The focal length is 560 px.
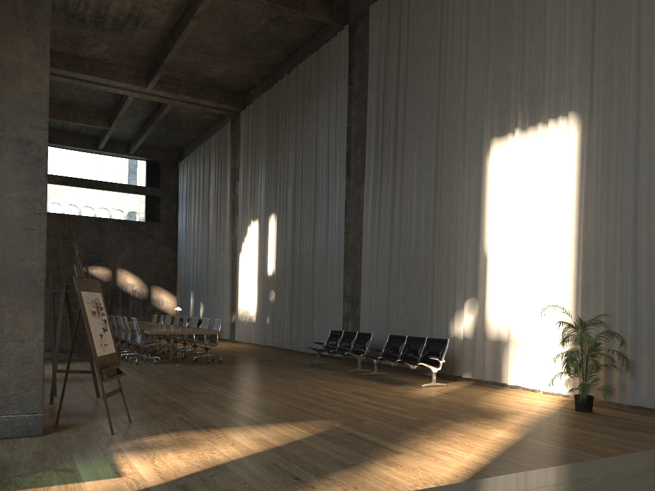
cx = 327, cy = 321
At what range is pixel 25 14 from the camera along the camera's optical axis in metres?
5.20

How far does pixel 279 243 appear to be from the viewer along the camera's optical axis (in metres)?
18.0

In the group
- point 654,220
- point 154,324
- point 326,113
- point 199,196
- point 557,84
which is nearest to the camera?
point 654,220

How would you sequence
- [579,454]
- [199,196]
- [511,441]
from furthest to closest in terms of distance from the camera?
1. [199,196]
2. [511,441]
3. [579,454]

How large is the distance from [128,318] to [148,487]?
26.0m

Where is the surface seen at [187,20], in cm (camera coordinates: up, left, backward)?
(806, 376, -1505)

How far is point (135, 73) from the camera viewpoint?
19.2 m

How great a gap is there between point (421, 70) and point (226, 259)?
12.3 m

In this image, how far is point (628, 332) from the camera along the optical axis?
25.7 ft

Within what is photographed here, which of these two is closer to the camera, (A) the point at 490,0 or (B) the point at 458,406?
(B) the point at 458,406

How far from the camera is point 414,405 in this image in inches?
306

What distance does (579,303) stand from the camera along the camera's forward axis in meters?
8.54

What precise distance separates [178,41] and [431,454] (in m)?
15.1

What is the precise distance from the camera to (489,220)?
1006 cm

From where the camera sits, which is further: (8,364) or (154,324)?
(154,324)

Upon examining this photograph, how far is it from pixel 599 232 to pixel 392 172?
5471mm

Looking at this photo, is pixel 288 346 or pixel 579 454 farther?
pixel 288 346

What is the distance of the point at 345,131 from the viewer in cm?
1458

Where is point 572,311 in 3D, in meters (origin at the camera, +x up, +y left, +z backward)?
(0.16, -3.77, -8.64)

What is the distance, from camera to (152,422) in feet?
20.1

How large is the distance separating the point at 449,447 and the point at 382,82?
33.7 ft

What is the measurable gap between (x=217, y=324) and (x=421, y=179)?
5657 mm

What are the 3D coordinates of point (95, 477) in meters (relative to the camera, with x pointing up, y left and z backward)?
(-1.14, 1.70, -4.12)
